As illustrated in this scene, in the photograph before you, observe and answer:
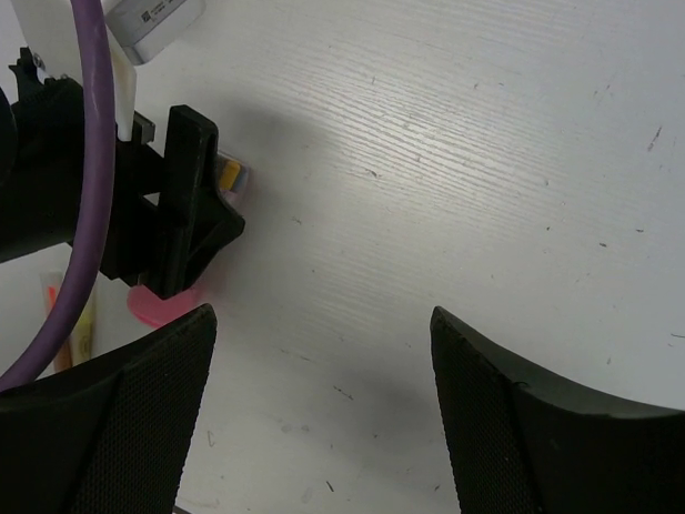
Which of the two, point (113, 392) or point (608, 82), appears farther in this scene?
point (608, 82)

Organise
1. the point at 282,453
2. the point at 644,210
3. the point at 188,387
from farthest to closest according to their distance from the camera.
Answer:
the point at 282,453 → the point at 644,210 → the point at 188,387

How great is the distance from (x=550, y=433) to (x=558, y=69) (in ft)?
0.885

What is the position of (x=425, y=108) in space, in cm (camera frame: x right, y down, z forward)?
(5.4, -9.7, 28.6)

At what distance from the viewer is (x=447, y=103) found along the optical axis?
283mm

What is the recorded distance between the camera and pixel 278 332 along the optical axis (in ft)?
1.029

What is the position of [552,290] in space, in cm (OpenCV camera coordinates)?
(13.4, 2.1, 27.7)

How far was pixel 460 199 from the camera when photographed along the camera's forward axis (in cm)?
28.5

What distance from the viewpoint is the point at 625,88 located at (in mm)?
263

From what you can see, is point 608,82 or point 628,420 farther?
point 608,82

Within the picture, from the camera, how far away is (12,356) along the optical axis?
0.360 metres

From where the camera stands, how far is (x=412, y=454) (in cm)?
30.0

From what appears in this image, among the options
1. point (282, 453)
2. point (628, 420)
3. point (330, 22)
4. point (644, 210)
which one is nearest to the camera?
point (628, 420)

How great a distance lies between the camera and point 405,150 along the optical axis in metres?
0.290

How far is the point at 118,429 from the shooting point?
0.274 feet

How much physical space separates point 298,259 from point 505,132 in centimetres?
16.0

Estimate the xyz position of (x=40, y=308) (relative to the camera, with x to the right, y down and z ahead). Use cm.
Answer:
(-24.9, 4.2, 35.2)

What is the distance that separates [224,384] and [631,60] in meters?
0.344

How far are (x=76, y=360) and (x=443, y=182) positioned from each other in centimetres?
31.5

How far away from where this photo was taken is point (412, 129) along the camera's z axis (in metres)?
0.288

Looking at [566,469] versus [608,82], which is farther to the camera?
[608,82]

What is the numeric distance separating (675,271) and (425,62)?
20.2 cm

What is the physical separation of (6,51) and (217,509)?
398 millimetres
